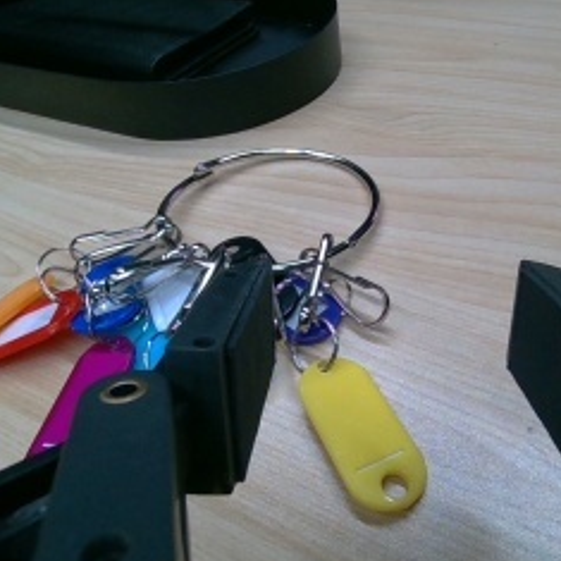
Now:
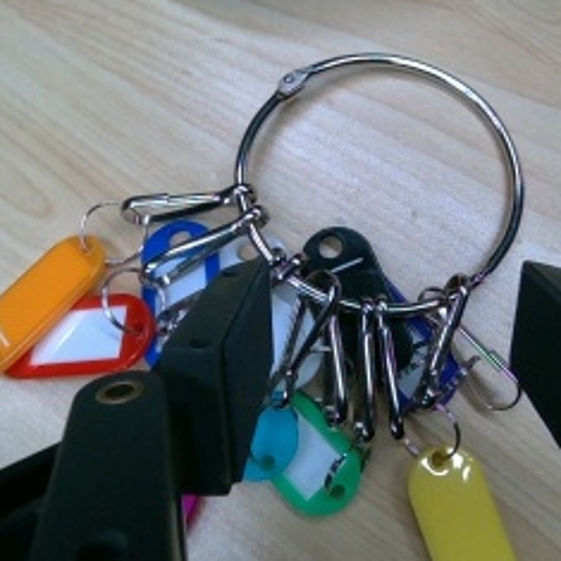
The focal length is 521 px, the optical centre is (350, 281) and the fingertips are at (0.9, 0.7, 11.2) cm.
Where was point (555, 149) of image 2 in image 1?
[403, 176]
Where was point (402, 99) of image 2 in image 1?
[287, 172]
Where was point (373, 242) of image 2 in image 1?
[268, 247]
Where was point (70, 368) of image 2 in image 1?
[7, 349]
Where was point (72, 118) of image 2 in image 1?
[49, 220]
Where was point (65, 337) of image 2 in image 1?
[9, 331]
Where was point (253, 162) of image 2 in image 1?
[174, 215]
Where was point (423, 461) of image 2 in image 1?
[310, 369]
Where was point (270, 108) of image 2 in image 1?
[187, 183]
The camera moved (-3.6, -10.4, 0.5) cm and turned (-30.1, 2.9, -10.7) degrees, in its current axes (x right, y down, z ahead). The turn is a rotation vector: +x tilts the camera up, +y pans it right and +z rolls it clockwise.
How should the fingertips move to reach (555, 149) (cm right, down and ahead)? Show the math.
Match in image 1: (403, 176)
Lens distortion: small
With the camera's turn undone = (403, 176) rotated by (30.1, -2.9, 10.7) degrees = (443, -161)
Disparity in y = -161 - 149 = -310 px
Pixels from centre = -161 - 281 = -442 px
Depth = (focal length * move down - pixels from centre * move ahead) / disparity = (521 * (-10.4) - (-442) * 0.5) / (-310) = (-5418.4 - (-221)) / (-310) = -5197.4 / (-310) = 16.8 cm
Right of the camera = (x - centre x) * depth / focal length = (555 - 350) * 16.8 / 521 = 6.6 cm
Down from the camera = (y - centre y) * depth / focal length = (149 - 281) * 16.8 / 521 = -4.3 cm
From the fingertips = (right, down, depth) - fingertips = (6.6, -4.3, 16.8) - (0.9, 0.7, 11.2) = (5.7, -5.0, 5.6) cm
Would the fingertips close on that exact spot? no
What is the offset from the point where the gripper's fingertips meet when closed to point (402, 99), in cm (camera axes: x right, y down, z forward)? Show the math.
Match in image 1: (287, 172)
Lens distortion: small
With the camera's turn undone = (287, 172) rotated by (30.1, -2.9, 10.7) degrees = (295, -206)
Disparity in y = -206 - 99 = -305 px
Pixels from centre = -206 - 281 = -487 px
Depth = (focal length * move down - pixels from centre * move ahead) / disparity = (521 * (-10.4) - (-487) * 0.5) / (-305) = (-5418.4 - (-243.5)) / (-305) = -5174.9 / (-305) = 17.0 cm
Right of the camera = (x - centre x) * depth / focal length = (402 - 350) * 17.0 / 521 = 1.7 cm
Down from the camera = (y - centre y) * depth / focal length = (99 - 281) * 17.0 / 521 = -5.9 cm
From the fingertips = (right, down, depth) - fingertips = (1.7, -5.9, 17.0) - (0.9, 0.7, 11.2) = (0.8, -6.6, 5.8) cm
Would the fingertips close on that exact spot? no
